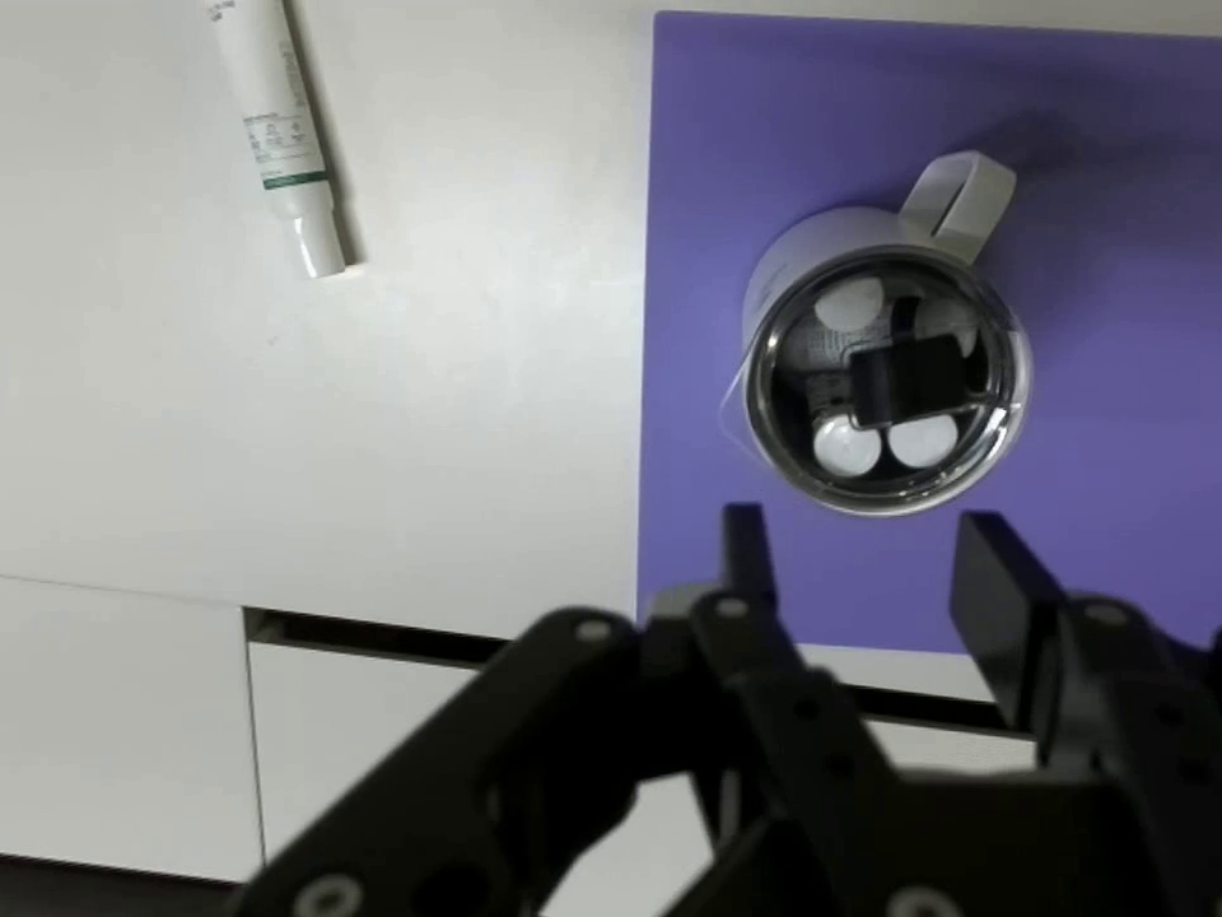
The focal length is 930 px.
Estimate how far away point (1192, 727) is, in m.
0.095
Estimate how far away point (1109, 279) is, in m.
0.364
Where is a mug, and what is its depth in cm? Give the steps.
Pixel: (886, 364)
Edges: (746, 349), (1019, 326)
Size in pixels = sqrt((1019 - 746)^2 + (349 - 326)^2) = 274 px
True size ≈ 8.0 cm
Distance = focal length * true size / size in pixels = 930 * 8.0 / 274 = 27.2 cm
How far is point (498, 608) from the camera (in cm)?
43.5
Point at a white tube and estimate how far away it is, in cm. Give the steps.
Pixel: (309, 199)
Edges: (251, 142), (313, 121)
Size in pixels = sqrt((313 - 251)^2 + (142 - 121)^2) = 65 px
True size ≈ 2.3 cm
Distance = focal length * true size / size in pixels = 930 * 2.3 / 65 = 32.9 cm
